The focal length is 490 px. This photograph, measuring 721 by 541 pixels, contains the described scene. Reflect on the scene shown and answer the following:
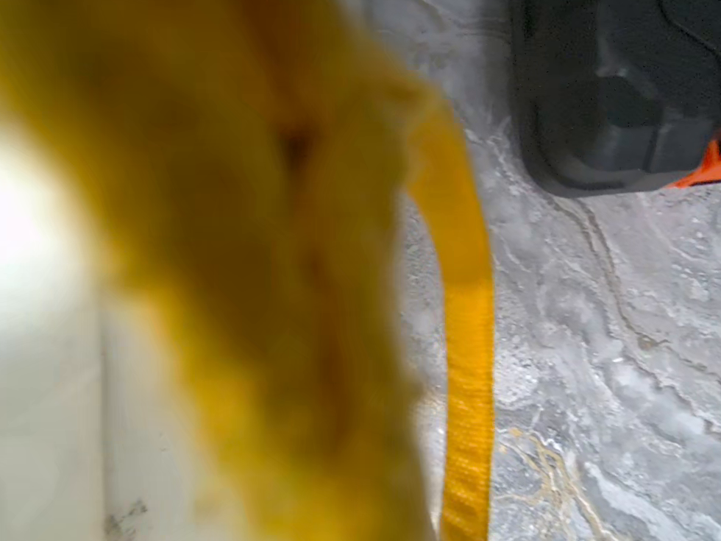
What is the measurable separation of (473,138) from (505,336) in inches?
3.72

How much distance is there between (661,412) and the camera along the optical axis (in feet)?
0.799

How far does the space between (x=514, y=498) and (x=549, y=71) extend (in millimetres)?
196

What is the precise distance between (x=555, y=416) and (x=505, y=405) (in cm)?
2.7

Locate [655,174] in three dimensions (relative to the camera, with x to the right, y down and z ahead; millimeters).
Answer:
(108, -32, 176)

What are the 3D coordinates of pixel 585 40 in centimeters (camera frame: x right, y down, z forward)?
(7.8, -7.4, 17.1)

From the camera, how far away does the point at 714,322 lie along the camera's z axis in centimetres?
23.9

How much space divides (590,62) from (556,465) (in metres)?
0.184

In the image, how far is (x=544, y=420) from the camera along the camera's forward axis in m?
0.250

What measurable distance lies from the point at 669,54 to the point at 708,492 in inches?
8.22

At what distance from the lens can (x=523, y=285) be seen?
0.248 metres

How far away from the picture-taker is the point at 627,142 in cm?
17.0

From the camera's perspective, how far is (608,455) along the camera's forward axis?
0.812ft

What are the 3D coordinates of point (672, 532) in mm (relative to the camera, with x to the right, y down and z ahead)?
(167, 130, 246)

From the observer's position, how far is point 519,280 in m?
0.248

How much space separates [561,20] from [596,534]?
23.3 cm

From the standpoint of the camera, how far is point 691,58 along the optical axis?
163mm

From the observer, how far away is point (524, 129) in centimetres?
20.2
